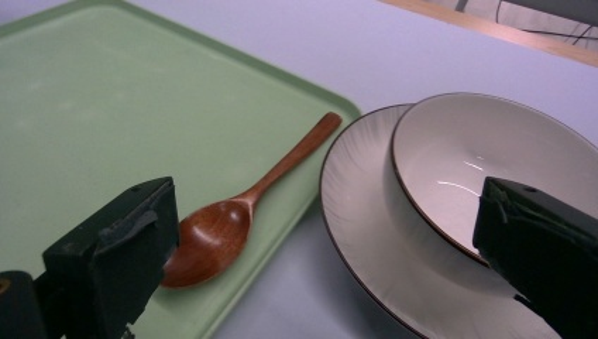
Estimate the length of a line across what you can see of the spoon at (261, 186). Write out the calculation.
Real size: about 18.1 cm
Opposite edges: (162, 286), (335, 113)
Size in the image = sqrt((335 - 162)^2 + (286 - 113)^2) = 245 px
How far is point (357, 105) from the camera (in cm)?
26.8
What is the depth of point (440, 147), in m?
0.19
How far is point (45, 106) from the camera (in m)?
0.26
